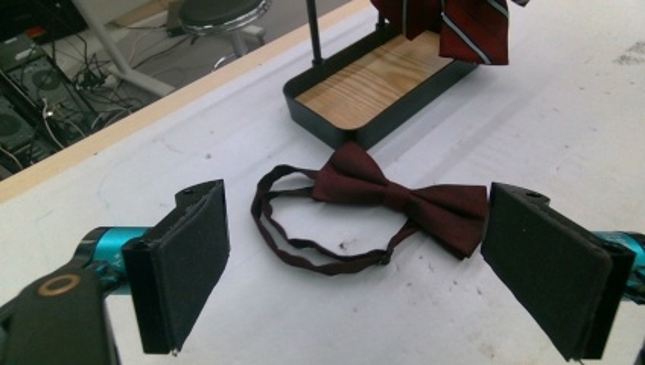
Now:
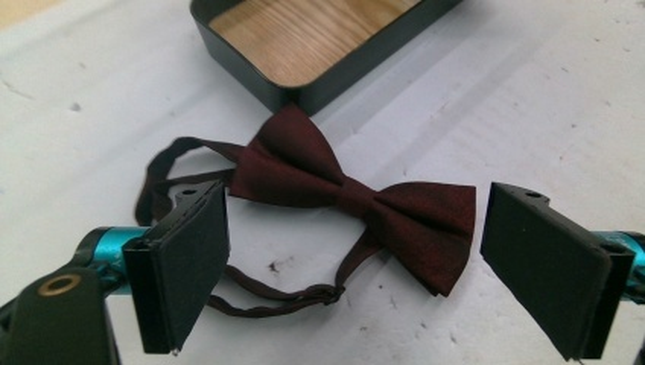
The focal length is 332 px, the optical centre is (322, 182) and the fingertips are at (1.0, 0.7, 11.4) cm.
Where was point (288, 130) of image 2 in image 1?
[349, 156]
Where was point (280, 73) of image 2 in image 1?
[341, 124]
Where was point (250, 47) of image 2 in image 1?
[320, 111]
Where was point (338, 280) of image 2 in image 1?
[388, 247]
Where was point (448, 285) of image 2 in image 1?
[470, 248]
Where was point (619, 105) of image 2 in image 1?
[605, 130]
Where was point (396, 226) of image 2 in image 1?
[427, 209]
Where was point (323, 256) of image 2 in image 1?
[377, 238]
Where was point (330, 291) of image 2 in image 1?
[383, 252]
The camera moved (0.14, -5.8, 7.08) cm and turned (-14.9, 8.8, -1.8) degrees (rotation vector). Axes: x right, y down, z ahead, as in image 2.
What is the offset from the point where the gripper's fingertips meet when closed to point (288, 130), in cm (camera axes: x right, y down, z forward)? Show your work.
Same point in image 1: (349, 156)
Lens distortion: small
Corrected for the turn = (349, 156) rotated by (14.9, -8.8, 1.8) degrees = (300, 65)
Shift in y = 65 − 130 = -65 px
Pixels from centre = 65 − 182 = -117 px
Depth = (focal length × move down − pixels from centre × move ahead) ÷ shift = (332 × (-5.8) − (-117) × 7.08) ÷ (-65) = (-1925.6 − (-828.36)) ÷ (-65) = -1097.24 ÷ (-65) = 16.9 cm
Right of the camera = (x − centre x) × depth ÷ focal length = (288 − 322) × 16.9 ÷ 332 = -1.7 cm
Down from the camera = (y − centre y) × depth ÷ focal length = (130 − 182) × 16.9 ÷ 332 = -2.6 cm
Offset = (right, down, depth) − fingertips = (-1.7, -2.6, 16.9) − (1.0, 0.7, 11.4) = (-2.7, -3.3, 5.5) cm
If I closed now, would that point be between the fingertips? no
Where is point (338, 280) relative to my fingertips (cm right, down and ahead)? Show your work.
Same point in image 1: (388, 247)
Lens distortion: small
Corrected for the turn = (388, 247) rotated by (14.9, -8.8, 1.8) degrees = (335, 160)
Shift in y = 160 − 280 = -120 px
Pixels from centre = 160 − 182 = -22 px
Depth = (focal length × move down − pixels from centre × move ahead) ÷ shift = (332 × (-5.8) − (-22) × 7.08) ÷ (-120) = (-1925.6 − (-155.76)) ÷ (-120) = -1769.84 ÷ (-120) = 14.7 cm
Right of the camera = (x − centre x) × depth ÷ focal length = (338 − 322) × 14.7 ÷ 332 = 0.7 cm
Down from the camera = (y − centre y) × depth ÷ focal length = (280 − 182) × 14.7 ÷ 332 = 4.3 cm
Offset = (right, down, depth) − fingertips = (0.7, 4.3, 14.7) − (1.0, 0.7, 11.4) = (-0.3, 3.6, 3.3) cm
If I closed now, would that point be between the fingertips? no
